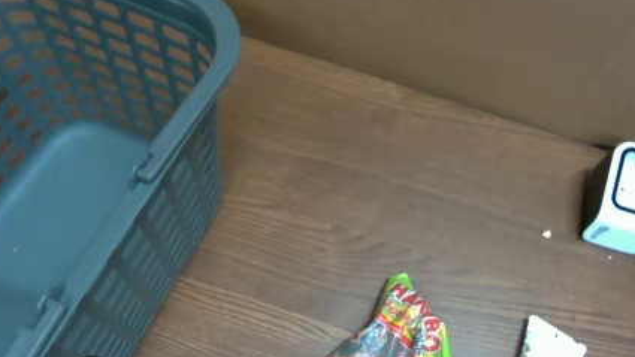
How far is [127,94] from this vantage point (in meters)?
0.58

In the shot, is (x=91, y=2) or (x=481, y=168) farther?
(x=481, y=168)

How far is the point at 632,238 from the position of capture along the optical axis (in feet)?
1.92

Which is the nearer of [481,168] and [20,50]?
[20,50]

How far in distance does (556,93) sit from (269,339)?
503 millimetres

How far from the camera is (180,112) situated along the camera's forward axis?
0.37 metres

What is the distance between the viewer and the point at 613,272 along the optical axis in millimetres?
603

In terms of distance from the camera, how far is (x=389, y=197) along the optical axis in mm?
646

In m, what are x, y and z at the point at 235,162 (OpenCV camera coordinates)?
(-0.107, -0.021, 0.662)

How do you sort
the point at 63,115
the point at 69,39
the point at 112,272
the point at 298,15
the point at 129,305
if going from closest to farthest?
the point at 112,272
the point at 129,305
the point at 69,39
the point at 63,115
the point at 298,15

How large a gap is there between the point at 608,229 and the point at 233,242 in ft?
1.56

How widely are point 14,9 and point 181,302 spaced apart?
1.120 feet

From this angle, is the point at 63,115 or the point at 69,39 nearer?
the point at 69,39

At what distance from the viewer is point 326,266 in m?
0.59

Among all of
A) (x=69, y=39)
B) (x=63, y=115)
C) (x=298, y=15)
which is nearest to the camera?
(x=69, y=39)

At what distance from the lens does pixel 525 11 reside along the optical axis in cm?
57.7

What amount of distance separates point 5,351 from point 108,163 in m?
0.24

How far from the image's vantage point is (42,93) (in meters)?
0.60

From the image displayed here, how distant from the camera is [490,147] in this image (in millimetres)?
693

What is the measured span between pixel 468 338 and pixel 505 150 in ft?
0.94

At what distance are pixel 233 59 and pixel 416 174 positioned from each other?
1.137 ft

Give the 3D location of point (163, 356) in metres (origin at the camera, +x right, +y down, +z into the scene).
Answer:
(-0.168, 0.197, 0.539)

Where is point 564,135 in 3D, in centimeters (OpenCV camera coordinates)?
(37.5, -6.6, 71.0)
